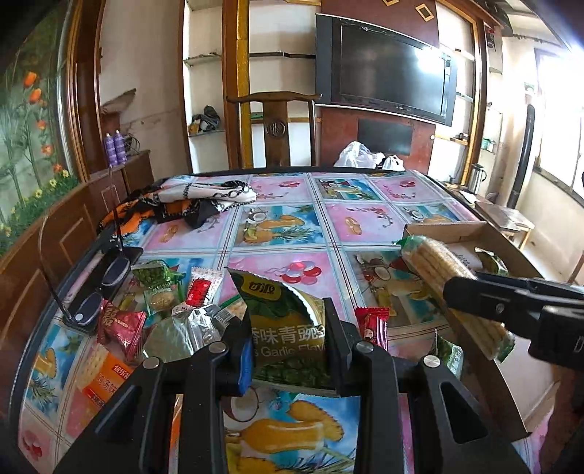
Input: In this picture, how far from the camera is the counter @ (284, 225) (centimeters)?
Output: 34.9
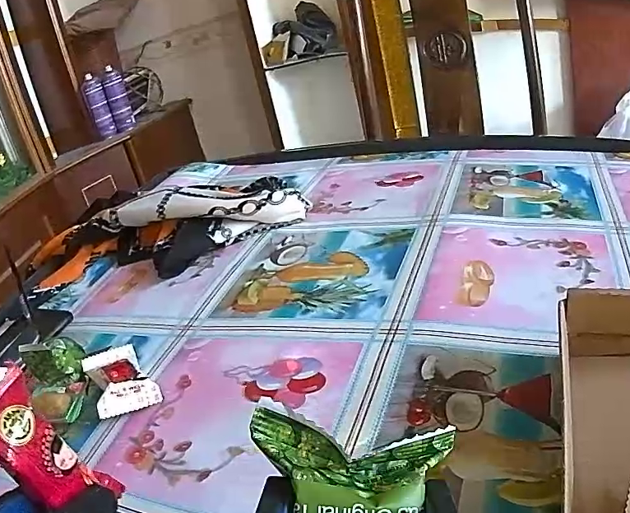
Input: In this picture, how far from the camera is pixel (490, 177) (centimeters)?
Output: 46.8
